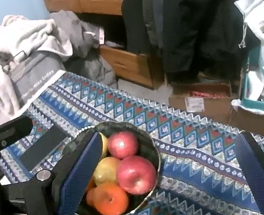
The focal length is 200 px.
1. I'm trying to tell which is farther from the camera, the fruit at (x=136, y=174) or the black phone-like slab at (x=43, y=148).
The black phone-like slab
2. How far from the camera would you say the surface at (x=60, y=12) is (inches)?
Roughly 36.3 inches
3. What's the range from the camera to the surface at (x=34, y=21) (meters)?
Roughly 0.697 meters
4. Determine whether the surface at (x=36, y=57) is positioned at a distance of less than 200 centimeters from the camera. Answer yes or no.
Yes
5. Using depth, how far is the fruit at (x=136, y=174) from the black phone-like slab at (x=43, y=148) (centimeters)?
Roughly 31.7 centimeters
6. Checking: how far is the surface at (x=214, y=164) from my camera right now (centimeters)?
Roughly 38.8 centimeters
